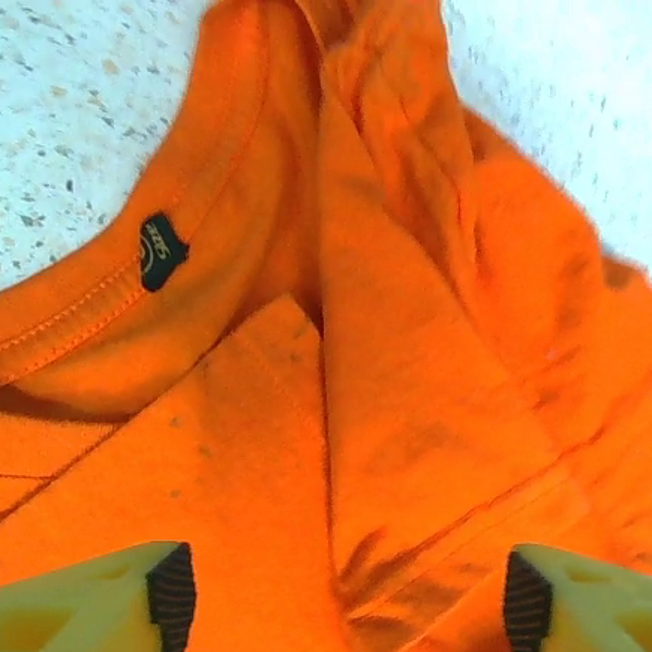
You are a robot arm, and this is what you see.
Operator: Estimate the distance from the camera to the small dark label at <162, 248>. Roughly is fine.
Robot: 7 inches
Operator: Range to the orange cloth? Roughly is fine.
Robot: 7 inches
